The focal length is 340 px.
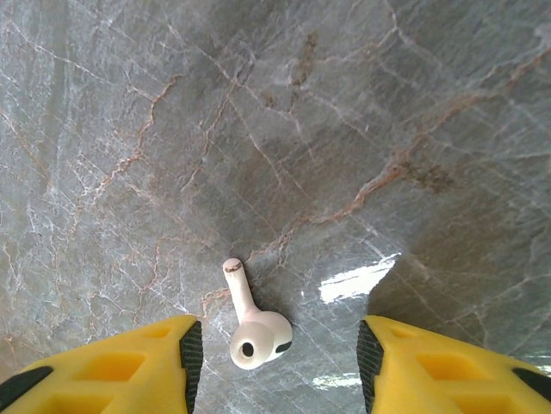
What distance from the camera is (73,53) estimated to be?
3.90 inches

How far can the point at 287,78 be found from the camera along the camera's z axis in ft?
0.25

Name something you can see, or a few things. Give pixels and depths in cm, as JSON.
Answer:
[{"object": "small white stemmed earbud", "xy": [256, 332], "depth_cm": 9.8}]

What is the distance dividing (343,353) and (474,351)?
0.142 ft

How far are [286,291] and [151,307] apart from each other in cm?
6.8

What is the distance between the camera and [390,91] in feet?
0.22

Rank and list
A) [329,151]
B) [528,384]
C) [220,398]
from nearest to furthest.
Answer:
[528,384] < [329,151] < [220,398]

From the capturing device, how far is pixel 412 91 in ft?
0.22

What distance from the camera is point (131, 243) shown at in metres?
0.13

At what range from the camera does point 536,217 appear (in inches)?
2.60

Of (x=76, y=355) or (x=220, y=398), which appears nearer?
(x=76, y=355)

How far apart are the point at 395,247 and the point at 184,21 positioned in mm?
74

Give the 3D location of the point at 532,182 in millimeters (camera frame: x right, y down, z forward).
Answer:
(49, -4, 64)

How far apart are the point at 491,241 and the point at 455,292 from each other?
0.053 feet

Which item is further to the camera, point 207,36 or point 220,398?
point 220,398

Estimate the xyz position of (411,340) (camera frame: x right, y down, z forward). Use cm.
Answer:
(2.9, 3.0, 7.4)

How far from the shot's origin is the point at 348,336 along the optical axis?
10.0cm

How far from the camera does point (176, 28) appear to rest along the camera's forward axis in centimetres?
8.2
